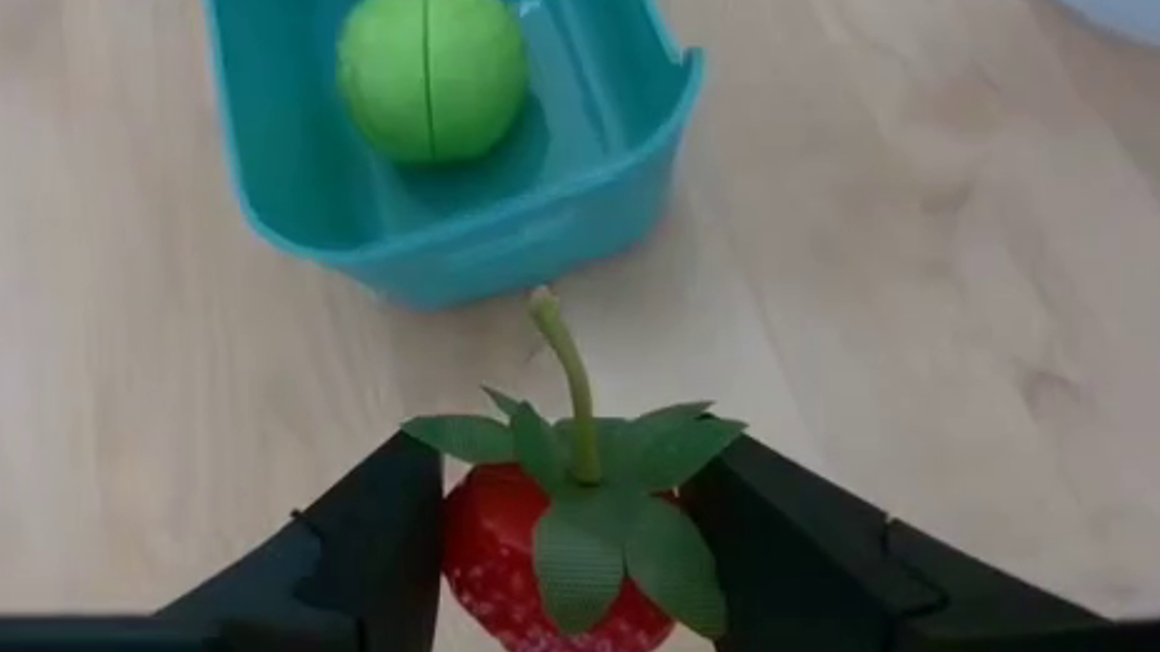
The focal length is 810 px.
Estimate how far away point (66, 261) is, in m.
0.260
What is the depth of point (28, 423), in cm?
24.3
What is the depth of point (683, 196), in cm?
21.7
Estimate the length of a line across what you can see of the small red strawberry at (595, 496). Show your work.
True span ≈ 3.7 cm
Opposite edges: (476, 618), (686, 404)
Span in pixels = √((686 - 476)² + (618 - 404)²) = 300 px
